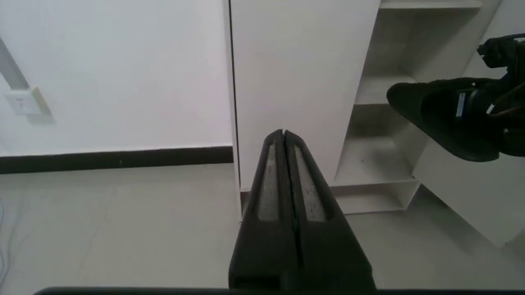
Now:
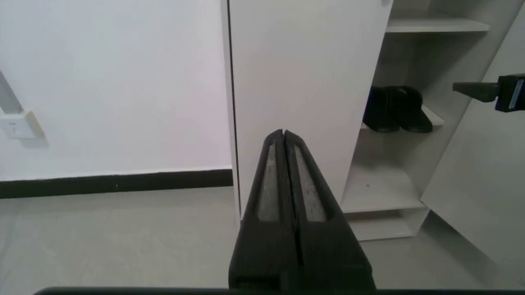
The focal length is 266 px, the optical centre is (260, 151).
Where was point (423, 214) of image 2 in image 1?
[414, 187]
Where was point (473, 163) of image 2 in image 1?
hidden
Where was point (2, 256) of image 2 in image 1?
[16, 225]
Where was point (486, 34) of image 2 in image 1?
[479, 10]
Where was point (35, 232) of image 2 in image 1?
[45, 204]
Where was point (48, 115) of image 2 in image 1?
[53, 92]
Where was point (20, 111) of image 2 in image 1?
[26, 87]
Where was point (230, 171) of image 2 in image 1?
[231, 149]
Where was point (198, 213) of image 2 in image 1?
[200, 187]
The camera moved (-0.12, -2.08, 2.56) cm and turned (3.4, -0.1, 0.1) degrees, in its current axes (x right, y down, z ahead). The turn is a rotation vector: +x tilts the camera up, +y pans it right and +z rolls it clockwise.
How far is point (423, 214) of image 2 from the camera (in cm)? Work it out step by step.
Same point in image 1: (414, 187)
Lens distortion: small
With the camera's turn undone = (414, 187) rotated by (-3.4, 0.1, -0.1) degrees = (416, 203)
Parallax in y = 203 - 214 = -11 px
Pixels from centre = 203 - 151 = 52 px
Depth = (focal length * move down - pixels from centre * move ahead) / parallax = (266 * (-2.08) - 52 * 2.56) / (-11) = (-553.28 - 133.12) / (-11) = -686.4 / (-11) = 62.4 cm
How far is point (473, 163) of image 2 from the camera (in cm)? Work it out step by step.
Same point in image 1: hidden, so can't triangulate
Depth by eye ~ 46.8 cm
